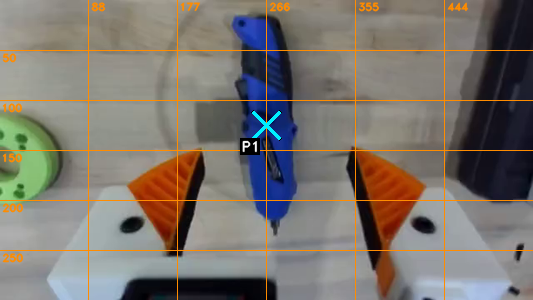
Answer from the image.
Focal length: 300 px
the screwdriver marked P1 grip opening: 4.9cm.
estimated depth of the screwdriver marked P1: 28.6cm.
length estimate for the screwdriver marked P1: 21.5cm.
